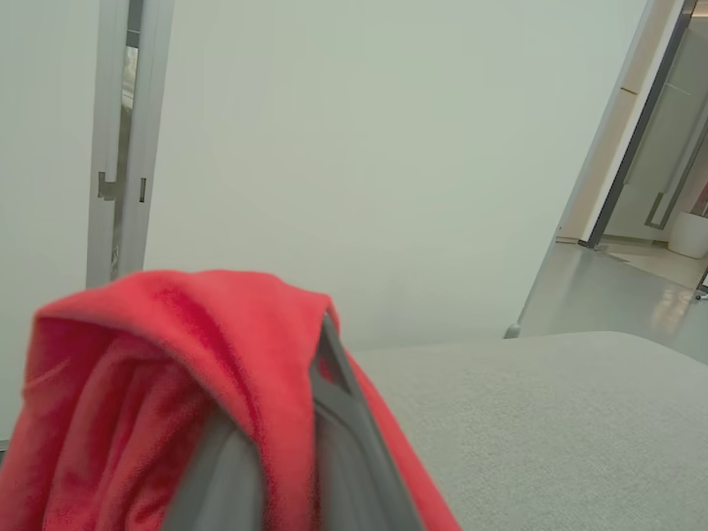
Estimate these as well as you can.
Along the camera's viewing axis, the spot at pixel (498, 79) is 35.8 in out.
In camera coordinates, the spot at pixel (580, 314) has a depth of 90.8 in.
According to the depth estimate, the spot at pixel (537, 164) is 41.1 in from the camera.
